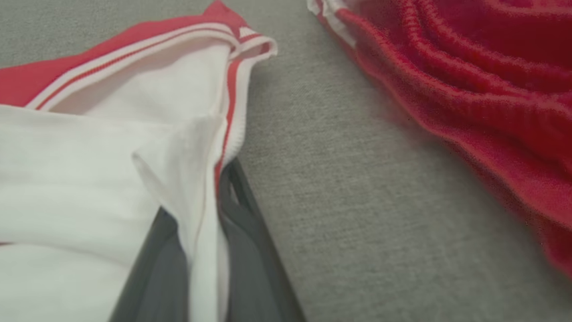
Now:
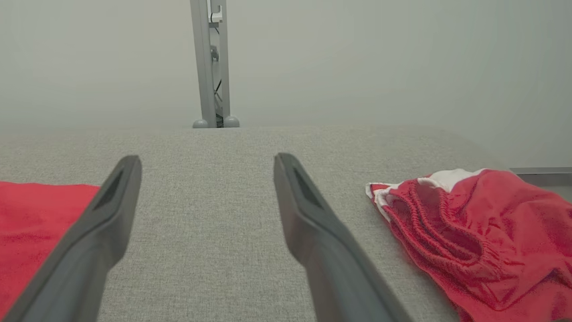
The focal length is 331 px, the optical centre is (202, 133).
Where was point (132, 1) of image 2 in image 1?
out of view
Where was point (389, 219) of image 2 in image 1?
[353, 42]
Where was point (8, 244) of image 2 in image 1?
out of view
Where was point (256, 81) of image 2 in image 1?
out of view
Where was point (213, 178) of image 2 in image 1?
[32, 37]
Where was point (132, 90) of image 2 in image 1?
out of view
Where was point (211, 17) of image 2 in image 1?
out of view
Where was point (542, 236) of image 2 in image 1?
out of view
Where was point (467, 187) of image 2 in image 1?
out of view
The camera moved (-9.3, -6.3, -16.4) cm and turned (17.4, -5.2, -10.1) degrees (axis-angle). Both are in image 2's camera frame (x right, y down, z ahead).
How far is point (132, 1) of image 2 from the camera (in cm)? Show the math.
Same point in image 1: out of view, so can't triangulate
Depth by eye ≈ 70.8 cm
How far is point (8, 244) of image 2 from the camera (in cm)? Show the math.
Same point in image 1: out of view, so can't triangulate
Depth by eye ≈ 25.8 cm
